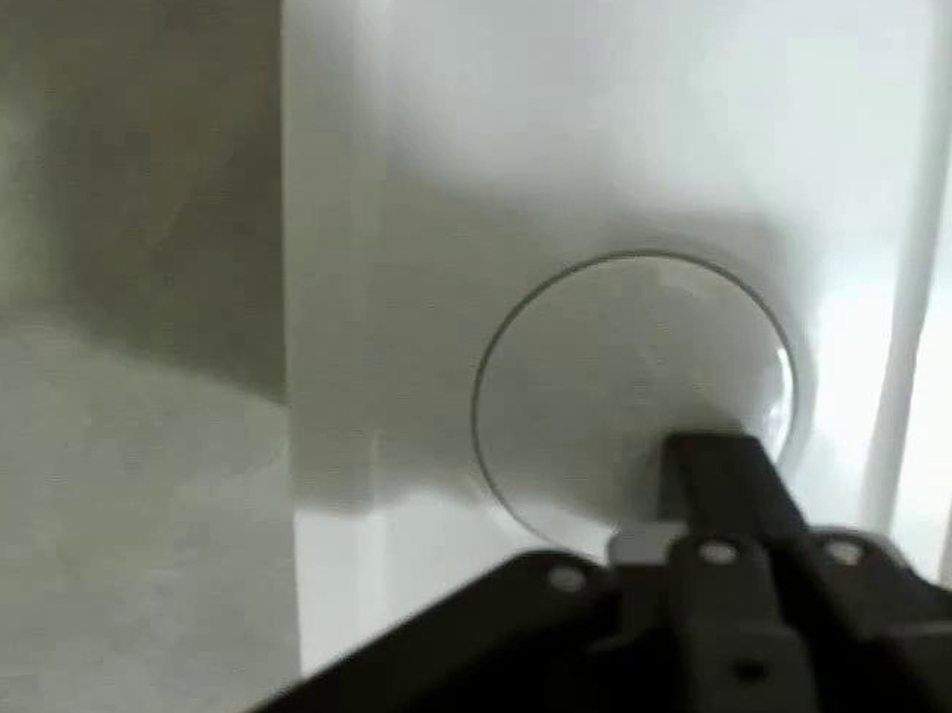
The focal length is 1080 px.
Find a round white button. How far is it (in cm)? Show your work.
Pixel: (635, 355)
Edge pixels: (485, 469), (766, 312)
Span in the image = √((766 − 485)² + (469 − 312)²) = 322 px
Actual span ≈ 5.2 cm
Distance = focal length × actual span ÷ span in the image = 1080 × 5.2 ÷ 322 = 17.4 cm
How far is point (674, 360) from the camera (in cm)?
17.1
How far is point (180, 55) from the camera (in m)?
0.29
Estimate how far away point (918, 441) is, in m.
0.17
